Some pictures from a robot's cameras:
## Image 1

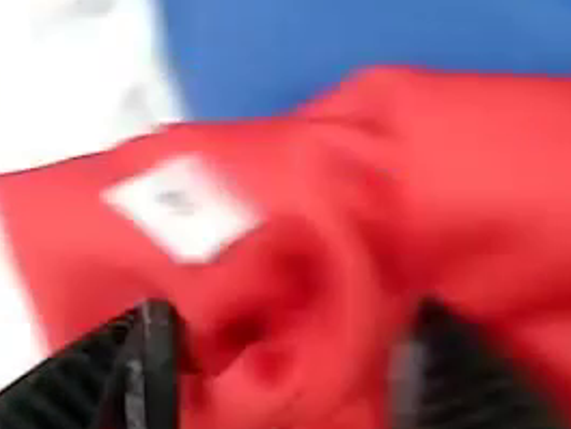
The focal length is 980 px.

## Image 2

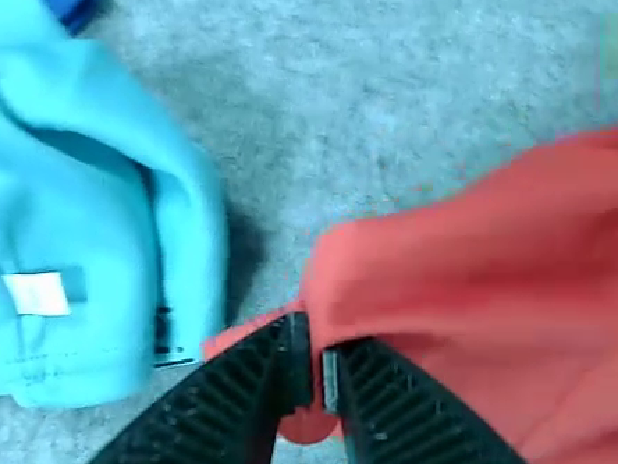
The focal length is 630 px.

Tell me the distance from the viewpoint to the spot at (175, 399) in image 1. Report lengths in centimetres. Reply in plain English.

The camera is 12.5 cm from the spot at (175, 399) in image 1.

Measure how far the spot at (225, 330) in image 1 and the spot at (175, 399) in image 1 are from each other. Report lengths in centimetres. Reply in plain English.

roughly 2.1 cm

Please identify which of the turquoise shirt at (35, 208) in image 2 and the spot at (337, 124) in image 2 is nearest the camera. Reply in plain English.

The turquoise shirt at (35, 208) in image 2 is closest.

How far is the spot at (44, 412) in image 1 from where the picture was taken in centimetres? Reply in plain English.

10.7 cm from the camera.

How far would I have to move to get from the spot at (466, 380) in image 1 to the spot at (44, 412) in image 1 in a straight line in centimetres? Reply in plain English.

It's about 4.7 cm.

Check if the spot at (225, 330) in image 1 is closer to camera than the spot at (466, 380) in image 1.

no

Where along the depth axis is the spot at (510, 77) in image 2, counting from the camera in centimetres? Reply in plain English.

24.8 cm or so.

